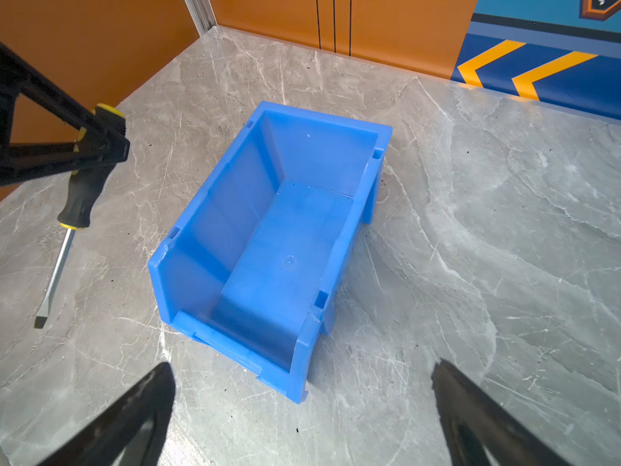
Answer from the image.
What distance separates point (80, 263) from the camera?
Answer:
363 mm
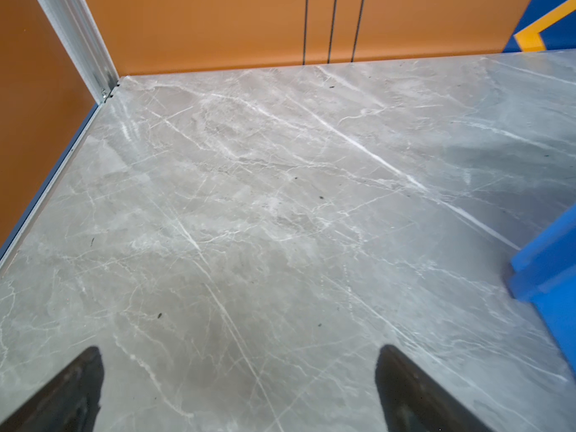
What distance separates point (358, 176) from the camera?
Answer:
295 mm
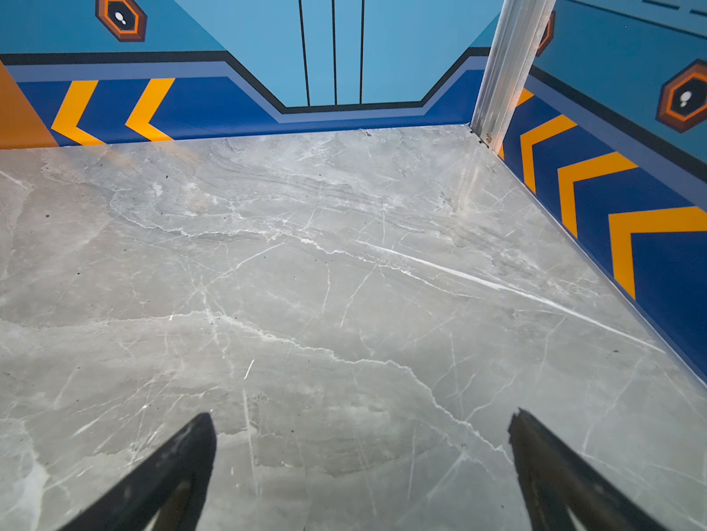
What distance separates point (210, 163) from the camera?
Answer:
339 mm
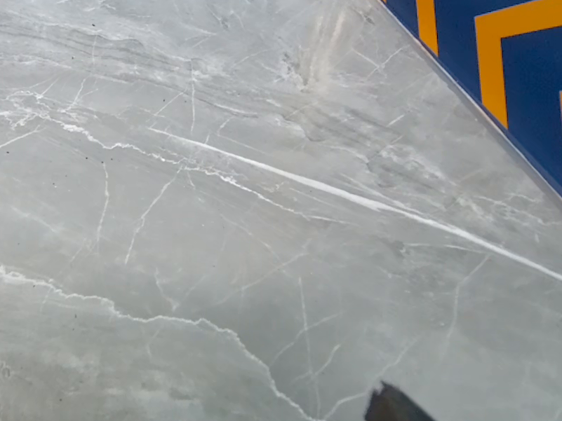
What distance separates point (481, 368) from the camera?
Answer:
224 mm
